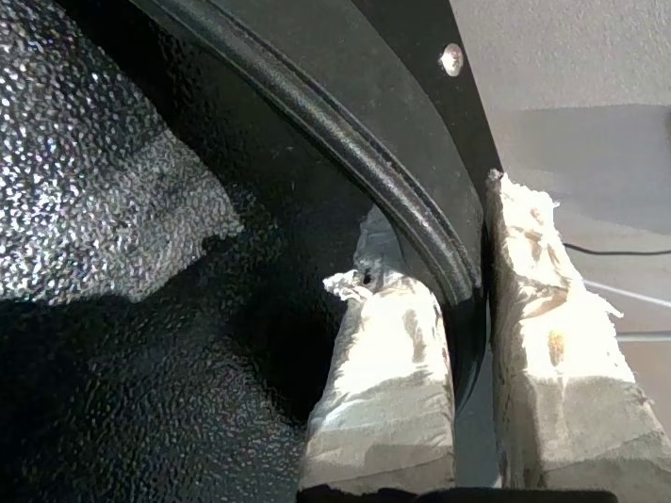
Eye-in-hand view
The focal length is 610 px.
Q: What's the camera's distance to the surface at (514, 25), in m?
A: 0.330m from the camera.
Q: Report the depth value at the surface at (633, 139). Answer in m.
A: Around 0.371m.
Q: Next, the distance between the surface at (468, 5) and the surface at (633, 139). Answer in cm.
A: Looks like 14.3cm.
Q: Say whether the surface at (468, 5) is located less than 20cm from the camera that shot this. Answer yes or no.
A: no
